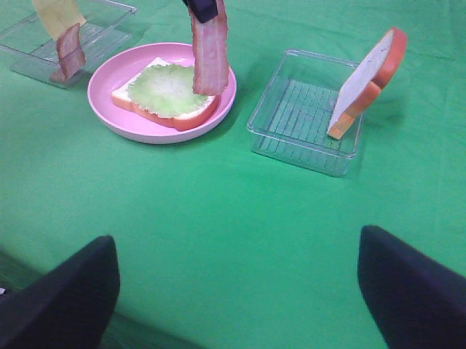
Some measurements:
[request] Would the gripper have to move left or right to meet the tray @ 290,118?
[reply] Looks like right.
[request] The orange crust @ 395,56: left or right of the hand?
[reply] Right, that's it.
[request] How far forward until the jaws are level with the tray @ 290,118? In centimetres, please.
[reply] Close to 40.8 centimetres.
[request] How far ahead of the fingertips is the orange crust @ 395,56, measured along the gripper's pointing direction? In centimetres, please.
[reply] Looks like 32.2 centimetres.
